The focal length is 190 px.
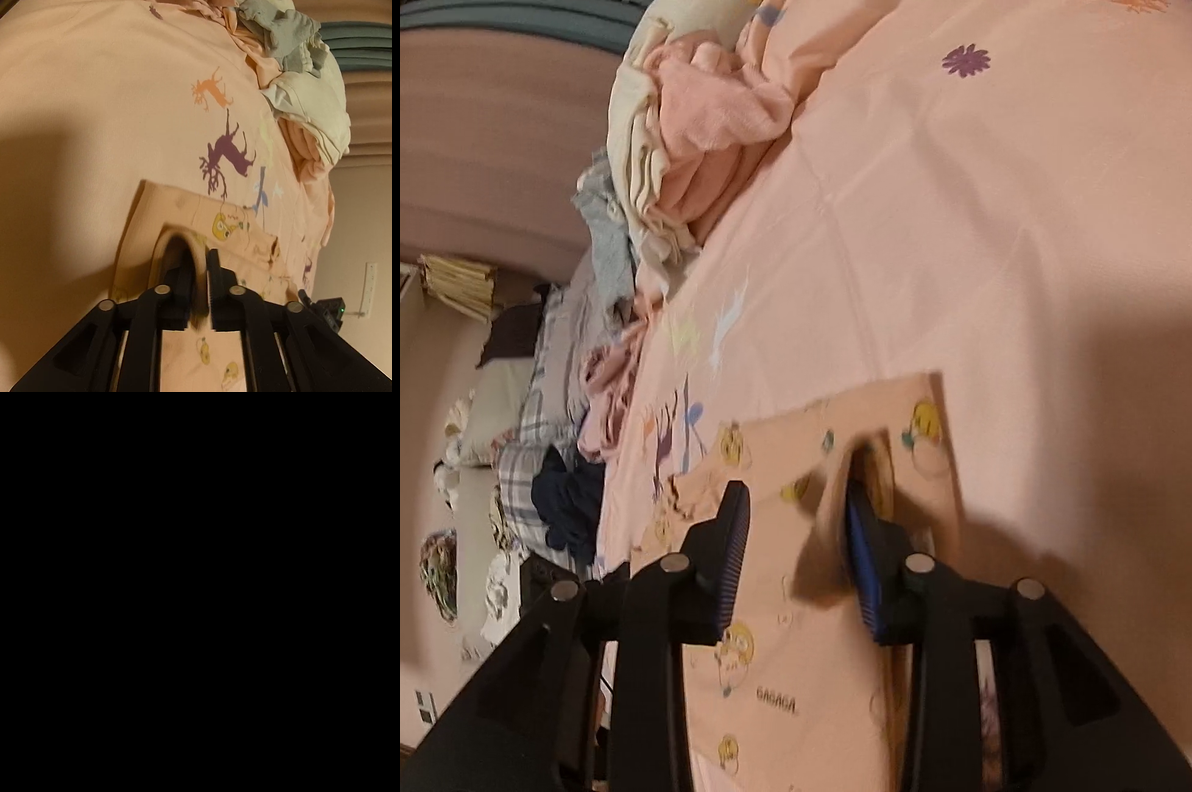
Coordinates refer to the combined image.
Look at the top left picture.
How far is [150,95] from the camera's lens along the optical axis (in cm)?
12.6

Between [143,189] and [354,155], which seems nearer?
[143,189]

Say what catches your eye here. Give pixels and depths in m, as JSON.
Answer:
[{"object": "peach bed sheet", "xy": [85, 91], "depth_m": 0.086}, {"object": "small peach garment", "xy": [172, 208], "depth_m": 0.135}]

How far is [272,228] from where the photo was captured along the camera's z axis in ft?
0.973

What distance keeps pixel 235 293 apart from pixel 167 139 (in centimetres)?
11.5

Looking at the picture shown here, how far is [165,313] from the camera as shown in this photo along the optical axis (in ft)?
0.220

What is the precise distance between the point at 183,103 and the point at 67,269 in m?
0.154

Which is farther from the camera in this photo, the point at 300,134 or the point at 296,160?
the point at 296,160

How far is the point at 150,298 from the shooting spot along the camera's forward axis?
71 mm

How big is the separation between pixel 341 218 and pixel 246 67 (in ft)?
4.644

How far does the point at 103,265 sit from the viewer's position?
93mm

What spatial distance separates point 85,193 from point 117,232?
0.030m

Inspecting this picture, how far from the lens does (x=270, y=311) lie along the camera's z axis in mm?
66

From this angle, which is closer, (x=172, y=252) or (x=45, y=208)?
(x=45, y=208)

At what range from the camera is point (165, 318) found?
0.211 ft

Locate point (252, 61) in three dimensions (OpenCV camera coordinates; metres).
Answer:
(0.105, -0.264, 0.281)

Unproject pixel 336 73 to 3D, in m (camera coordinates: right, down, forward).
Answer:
(0.528, -0.490, 0.446)

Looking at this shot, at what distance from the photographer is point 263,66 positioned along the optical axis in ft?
0.916
